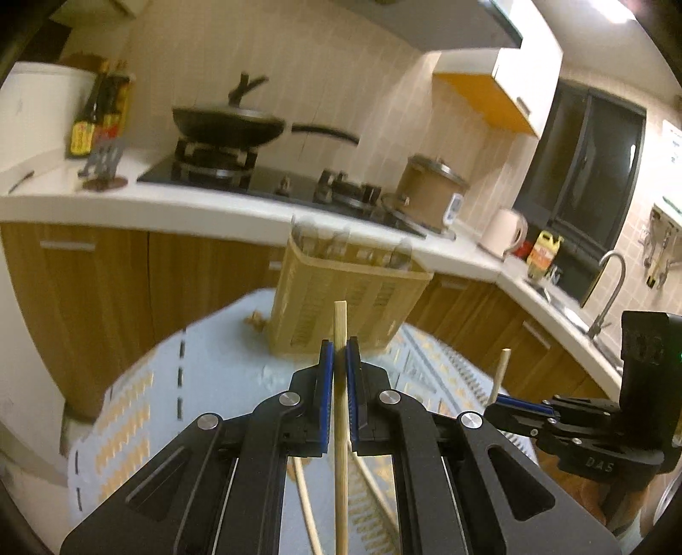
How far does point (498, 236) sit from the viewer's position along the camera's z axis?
3.326 ft

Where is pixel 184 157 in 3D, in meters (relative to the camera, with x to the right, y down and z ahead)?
(-0.392, -0.317, 0.521)

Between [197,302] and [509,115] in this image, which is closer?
[197,302]

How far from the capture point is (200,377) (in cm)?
24.6

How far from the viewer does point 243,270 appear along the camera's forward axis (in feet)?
1.48

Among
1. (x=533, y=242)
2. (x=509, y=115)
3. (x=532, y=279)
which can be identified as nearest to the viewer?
(x=509, y=115)

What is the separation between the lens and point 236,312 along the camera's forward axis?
1.158 ft

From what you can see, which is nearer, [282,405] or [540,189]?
[282,405]

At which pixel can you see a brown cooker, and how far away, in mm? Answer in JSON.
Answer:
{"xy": [433, 192], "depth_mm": 847}

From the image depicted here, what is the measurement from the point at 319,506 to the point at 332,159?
1.05 meters

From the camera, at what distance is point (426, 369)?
0.39 meters

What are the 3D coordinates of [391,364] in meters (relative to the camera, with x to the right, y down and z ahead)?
(0.077, 0.121, 0.373)

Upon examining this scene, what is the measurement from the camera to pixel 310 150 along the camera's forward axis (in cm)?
91.0

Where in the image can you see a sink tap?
[622,279]

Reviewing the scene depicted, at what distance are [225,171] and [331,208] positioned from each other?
269mm

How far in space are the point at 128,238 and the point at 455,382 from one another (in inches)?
23.12

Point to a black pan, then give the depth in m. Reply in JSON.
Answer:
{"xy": [230, 124], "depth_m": 0.443}

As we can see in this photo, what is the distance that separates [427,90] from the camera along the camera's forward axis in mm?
907

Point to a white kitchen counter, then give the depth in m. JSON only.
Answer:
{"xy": [170, 200], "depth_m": 0.323}

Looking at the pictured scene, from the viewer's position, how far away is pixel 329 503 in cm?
17.9

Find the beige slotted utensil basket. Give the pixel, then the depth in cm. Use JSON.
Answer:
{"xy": [353, 308], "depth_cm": 30.4}

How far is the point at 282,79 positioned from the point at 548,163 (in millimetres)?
1635
